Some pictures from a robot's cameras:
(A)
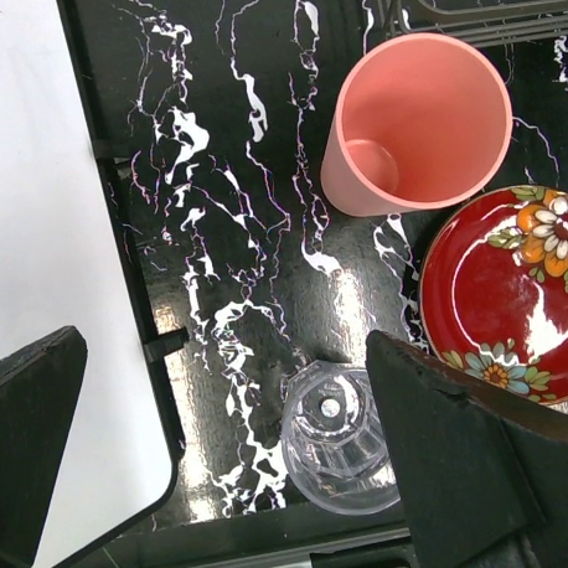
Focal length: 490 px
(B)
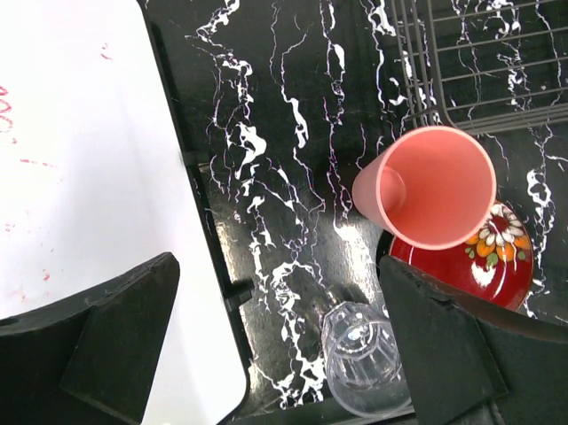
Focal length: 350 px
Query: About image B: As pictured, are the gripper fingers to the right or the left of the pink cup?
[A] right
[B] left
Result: B
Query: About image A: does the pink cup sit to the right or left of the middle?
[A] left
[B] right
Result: B
